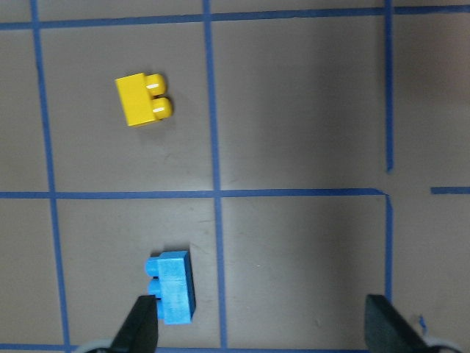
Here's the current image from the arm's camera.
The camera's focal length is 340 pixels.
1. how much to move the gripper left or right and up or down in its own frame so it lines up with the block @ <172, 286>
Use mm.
103 millimetres left; 125 millimetres down
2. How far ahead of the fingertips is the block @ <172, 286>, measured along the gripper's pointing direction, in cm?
~29.4 centimetres
